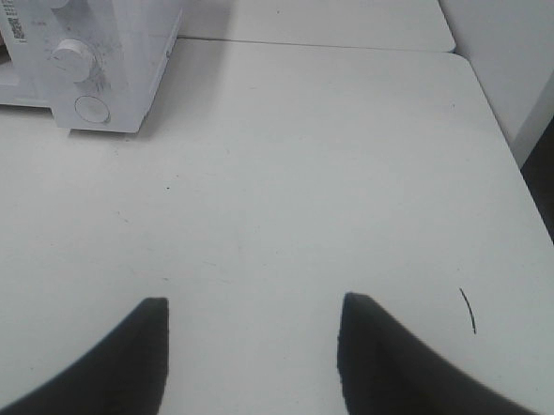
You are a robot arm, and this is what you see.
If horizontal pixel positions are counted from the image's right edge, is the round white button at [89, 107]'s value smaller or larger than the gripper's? larger
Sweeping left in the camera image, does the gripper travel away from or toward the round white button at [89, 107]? toward
